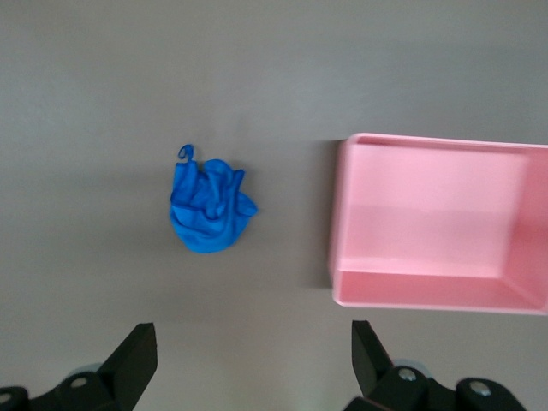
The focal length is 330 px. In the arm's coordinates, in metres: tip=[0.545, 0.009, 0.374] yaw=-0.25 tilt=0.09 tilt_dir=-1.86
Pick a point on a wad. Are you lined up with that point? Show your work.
Wad: pixel (209, 208)
Spot straight below the gripper: (267, 197)
Offset right in the image ~ -0.088 m
Offset up in the image ~ -0.010 m
Image right, in the arm's axes = (cos(yaw), sin(yaw)) = (cos(-0.25), sin(-0.25)) = (0.969, -0.247)
Image up, in the arm's axes = (-sin(yaw), cos(yaw)) = (0.247, 0.969)
Move = offset right * image right + offset up * image up = -0.088 * (0.969, -0.247) + (-0.010) * (0.247, 0.969) = (-0.088, 0.012) m
New position = tip + move = (0.545, 0.009) + (-0.088, 0.012) = (0.457, 0.021) m
Distance to move = sqrt((-0.088)**2 + 0.012**2) = 0.089 m
Lined up (within 0.02 m)? 0.089 >= 0.02, so no
